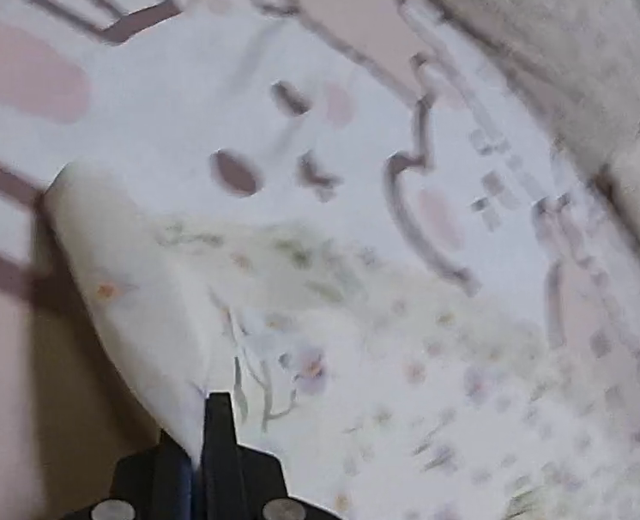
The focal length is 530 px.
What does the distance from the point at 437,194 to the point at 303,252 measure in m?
0.162

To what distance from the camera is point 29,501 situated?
0.100m

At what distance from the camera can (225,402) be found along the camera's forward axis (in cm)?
11.2

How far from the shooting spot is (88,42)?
0.192 m

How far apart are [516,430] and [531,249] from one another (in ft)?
0.609

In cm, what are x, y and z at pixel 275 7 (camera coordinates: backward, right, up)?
(-33.0, -2.3, 17.0)

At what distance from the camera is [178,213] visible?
0.183m

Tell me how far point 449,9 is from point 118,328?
2.207 feet

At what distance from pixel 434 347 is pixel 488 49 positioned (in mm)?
562

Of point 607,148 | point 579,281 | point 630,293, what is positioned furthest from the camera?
point 607,148

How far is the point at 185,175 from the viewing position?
7.70 inches

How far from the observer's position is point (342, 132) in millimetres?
301

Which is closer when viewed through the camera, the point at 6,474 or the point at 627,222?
the point at 6,474

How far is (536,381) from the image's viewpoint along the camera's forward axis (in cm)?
32.1

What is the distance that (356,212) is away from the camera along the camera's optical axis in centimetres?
26.7

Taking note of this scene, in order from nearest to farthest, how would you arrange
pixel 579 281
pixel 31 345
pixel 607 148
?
1. pixel 31 345
2. pixel 579 281
3. pixel 607 148

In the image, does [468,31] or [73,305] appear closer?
[73,305]

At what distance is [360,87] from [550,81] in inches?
19.35

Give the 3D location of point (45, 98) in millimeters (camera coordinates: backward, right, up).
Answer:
(-162, -94, 59)

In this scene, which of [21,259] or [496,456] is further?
[496,456]

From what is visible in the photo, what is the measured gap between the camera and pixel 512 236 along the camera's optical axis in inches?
15.84

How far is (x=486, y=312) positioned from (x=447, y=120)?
7.46 inches

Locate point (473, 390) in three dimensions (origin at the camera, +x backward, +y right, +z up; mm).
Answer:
(-262, 82, -66)
